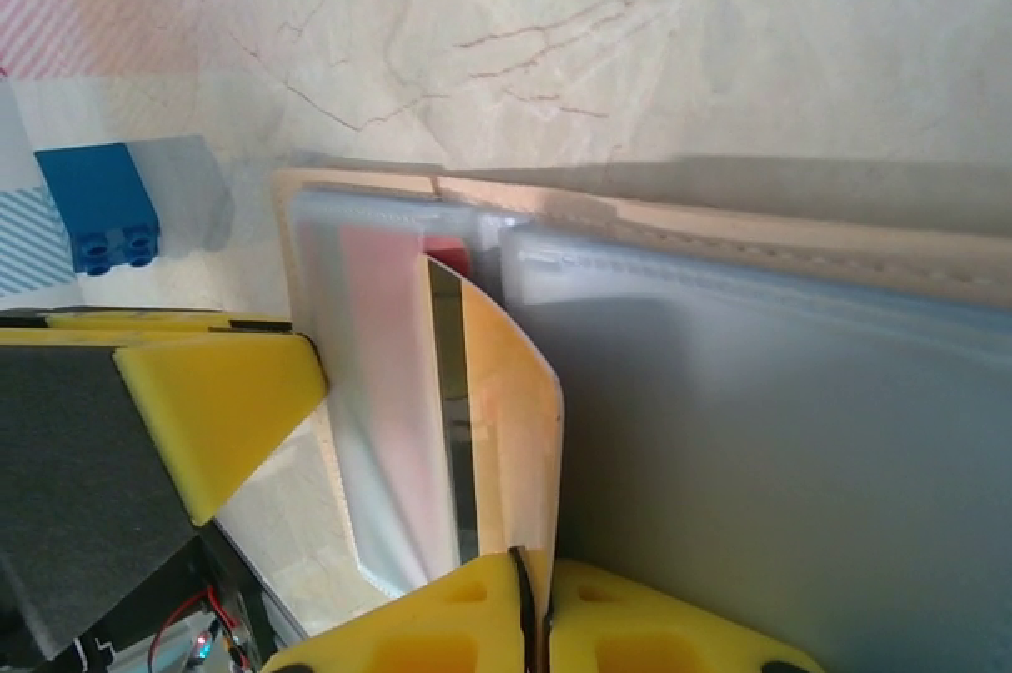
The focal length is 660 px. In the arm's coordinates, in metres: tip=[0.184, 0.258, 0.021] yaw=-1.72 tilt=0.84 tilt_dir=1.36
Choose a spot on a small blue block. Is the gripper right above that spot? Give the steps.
Small blue block: pixel (94, 182)
Where the gripper would land: (580, 564)
Error right in the image: about -0.256 m
Error up in the image: about 0.029 m
Image right, in the arm's axes = (cos(yaw), sin(yaw)) = (cos(-1.72), sin(-1.72)) = (-0.149, -0.989)
Image up, in the arm's axes = (-sin(yaw), cos(yaw)) = (0.989, -0.149)
Move = error right * image right + error up * image up = -0.256 * (-0.149, -0.989) + 0.029 * (0.989, -0.149) = (0.067, 0.249) m
Target = tip + move = (0.184, 0.258) + (0.067, 0.249) = (0.251, 0.507) m
Length of the move = sqrt(0.067^2 + 0.249^2) = 0.258 m
Lined up (within 0.02 m)? 0.258 >= 0.02, so no
